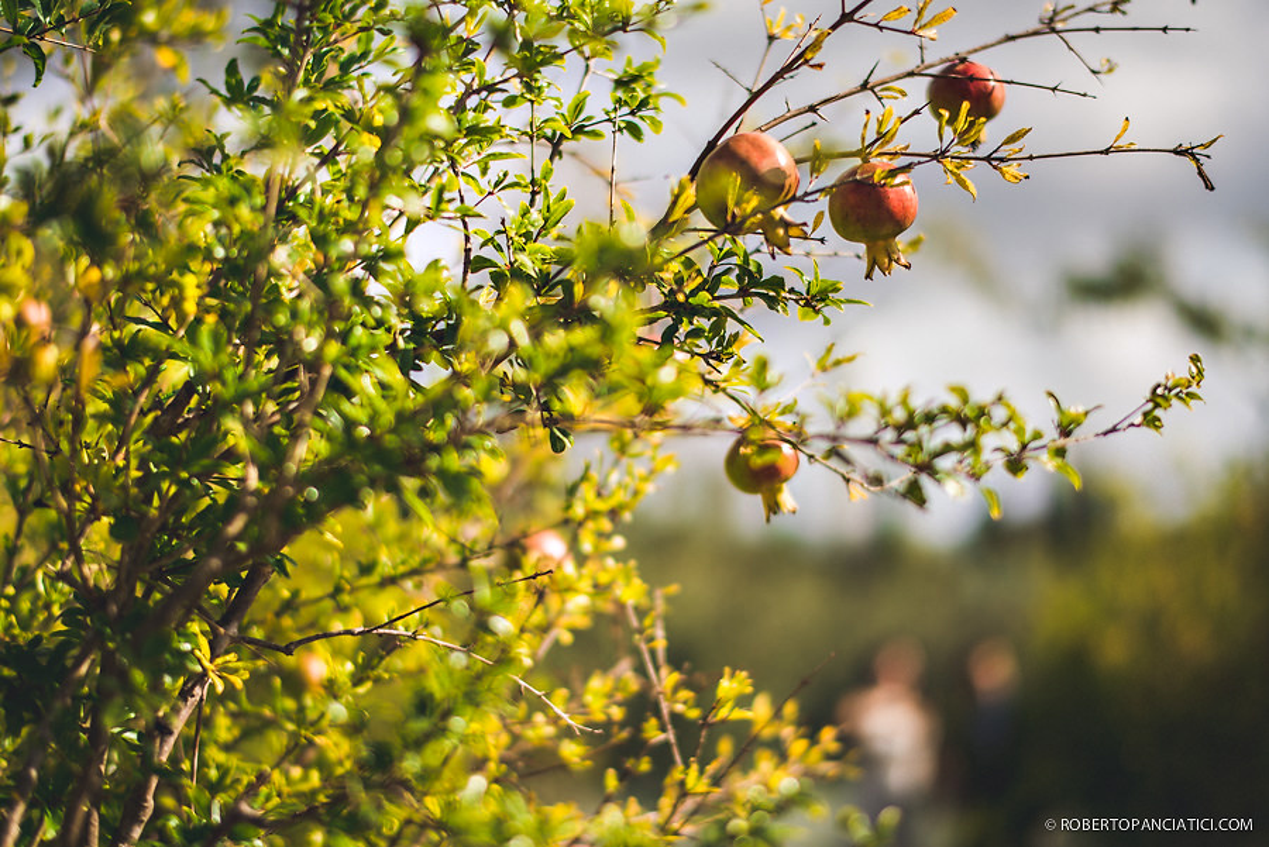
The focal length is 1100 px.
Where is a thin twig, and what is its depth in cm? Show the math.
Location: (656, 685)
Endpoints: (628, 602), (681, 767)
Apparent size = √((681 − 628)² + (767 − 602)²) = 173 px
Actual size ≈ 14.6 cm
Distance from the camera = focal length × actual size ÷ apparent size = 1100 × 14.6 ÷ 173 = 92.8 cm
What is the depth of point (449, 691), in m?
0.62
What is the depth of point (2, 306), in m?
0.63
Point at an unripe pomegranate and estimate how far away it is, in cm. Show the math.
Location: (874, 212)
Endpoints: (863, 162), (887, 275)
Apparent size = √((887 − 863)² + (275 − 162)²) = 116 px
Actual size ≈ 8.2 cm
Distance from the camera = focal length × actual size ÷ apparent size = 1100 × 8.2 ÷ 116 = 77.8 cm
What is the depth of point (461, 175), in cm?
80.2
